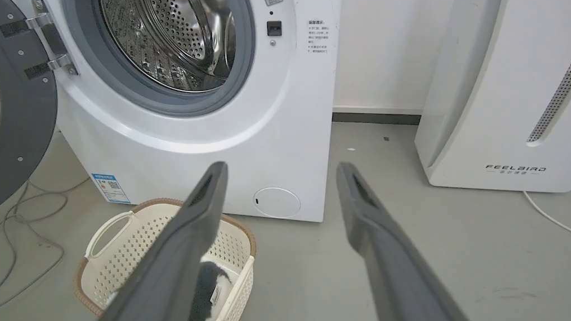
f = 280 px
The spot at (371, 67) vs the white appliance near (523, 67): is the first one nearer the camera?
No
Where along the depth axis is the spot at (539, 118), counting from the camera? No need to be exact. Use a full sentence.
Measured from the camera, the spot at (539, 118) is 590 millimetres away.
What's the distance to the spot at (401, 187) from the camera position? No need to be exact. Use a full sentence.
The camera's distance to the spot at (401, 187) comes out to 807 millimetres.
Looking at this photo, what's the depth of the spot at (295, 242)? No need to be exact. Use a full sentence.
The distance between the lens and the spot at (295, 242) is 682 millimetres.
For the spot at (535, 102) and the spot at (32, 116), whose distance to the camera is larger? Use a full sentence.
Depth comparison of the spot at (535, 102) and the spot at (32, 116): the farther is the spot at (535, 102).
